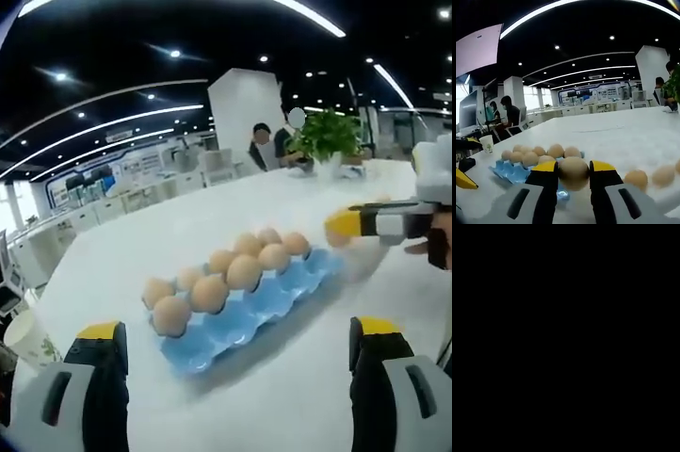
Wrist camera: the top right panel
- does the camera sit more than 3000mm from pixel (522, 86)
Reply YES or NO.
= YES
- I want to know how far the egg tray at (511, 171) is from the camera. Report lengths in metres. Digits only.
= 0.174
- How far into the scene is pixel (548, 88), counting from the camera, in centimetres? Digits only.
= 586.5
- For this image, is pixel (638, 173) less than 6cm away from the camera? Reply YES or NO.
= NO
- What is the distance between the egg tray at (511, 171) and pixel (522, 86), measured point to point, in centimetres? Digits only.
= 504.1
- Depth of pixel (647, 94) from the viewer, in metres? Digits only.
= 2.731
